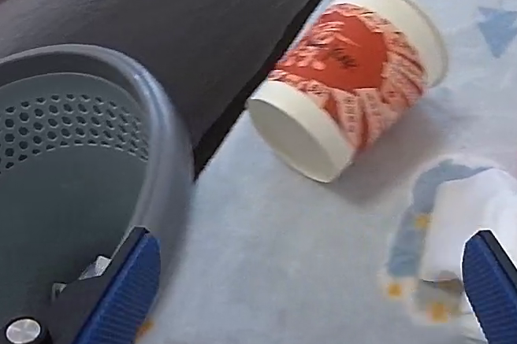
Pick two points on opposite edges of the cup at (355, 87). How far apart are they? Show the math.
Physical size: about 5.8 cm
Edge pixels: (304, 32), (390, 125)
Apparent size = sqrt((390 - 304)^2 + (125 - 32)^2) = 127 px
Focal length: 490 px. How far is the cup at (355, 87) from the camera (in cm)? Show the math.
Depth = focal length * physical size / apparent size = 490 * 5.8 / 127 = 22.4 cm
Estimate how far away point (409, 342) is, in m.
0.174
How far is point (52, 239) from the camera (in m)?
0.397
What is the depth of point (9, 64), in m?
0.312
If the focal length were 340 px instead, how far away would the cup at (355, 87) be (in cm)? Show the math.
Depth = focal length * physical size / apparent size = 340 * 5.8 / 127 = 15.5 cm
